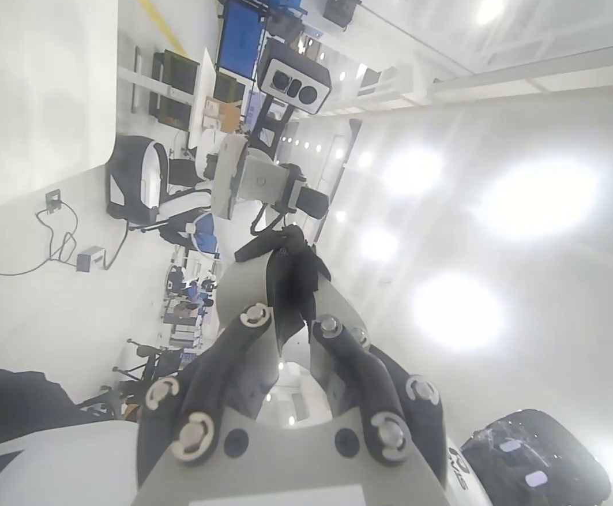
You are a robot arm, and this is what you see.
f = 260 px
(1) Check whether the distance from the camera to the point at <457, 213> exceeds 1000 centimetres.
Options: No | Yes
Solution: No
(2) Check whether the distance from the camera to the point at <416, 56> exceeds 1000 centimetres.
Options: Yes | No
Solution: No
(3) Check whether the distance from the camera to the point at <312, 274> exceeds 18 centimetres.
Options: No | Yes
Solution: No
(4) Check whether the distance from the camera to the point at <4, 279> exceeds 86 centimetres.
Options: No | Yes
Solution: Yes
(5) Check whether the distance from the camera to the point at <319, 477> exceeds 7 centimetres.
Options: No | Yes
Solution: No
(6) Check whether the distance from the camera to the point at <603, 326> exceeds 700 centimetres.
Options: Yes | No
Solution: No
